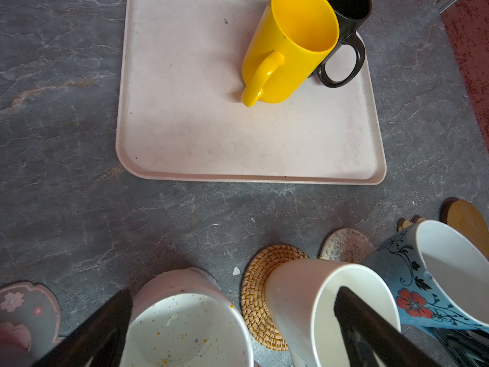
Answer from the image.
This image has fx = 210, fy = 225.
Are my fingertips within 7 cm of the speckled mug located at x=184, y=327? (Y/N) N
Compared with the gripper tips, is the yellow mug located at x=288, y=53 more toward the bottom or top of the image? top
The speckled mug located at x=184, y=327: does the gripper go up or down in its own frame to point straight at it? down
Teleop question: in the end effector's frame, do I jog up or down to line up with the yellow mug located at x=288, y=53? up
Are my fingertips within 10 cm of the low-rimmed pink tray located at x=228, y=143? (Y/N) N
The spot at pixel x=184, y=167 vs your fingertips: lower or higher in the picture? higher
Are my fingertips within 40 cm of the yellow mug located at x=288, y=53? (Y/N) Y
